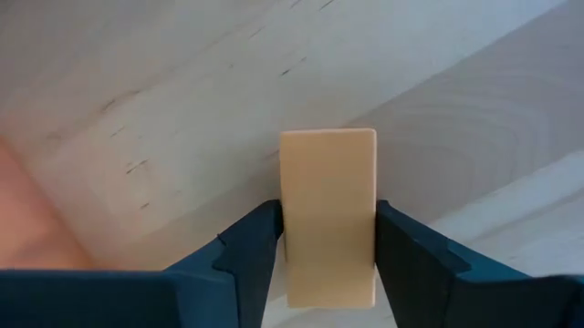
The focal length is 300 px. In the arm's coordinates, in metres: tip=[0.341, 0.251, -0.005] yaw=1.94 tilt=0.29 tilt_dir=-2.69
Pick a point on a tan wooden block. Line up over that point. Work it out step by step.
Tan wooden block: pixel (326, 182)
Going straight down, the gripper lands at: (321, 218)
Offset right in the image ≈ 0.000 m
Offset up in the image ≈ 0.015 m
Image right, in the arm's axes = (cos(yaw), sin(yaw)) = (cos(1.94), sin(1.94)) = (-0.361, 0.933)
Image up, in the arm's axes = (-sin(yaw), cos(yaw)) = (-0.933, -0.361)
Move = offset right * image right + offset up * image up = 0.000 * (-0.361, 0.933) + 0.015 * (-0.933, -0.361) = (-0.014, -0.005) m
Goal = tip + move = (0.341, 0.251) + (-0.014, -0.005) = (0.327, 0.246) m
Distance to move = sqrt((-0.014)^2 + (-0.005)^2) = 0.015 m
Lined up already (within 0.02 m)? 0.015 < 0.02, so yes
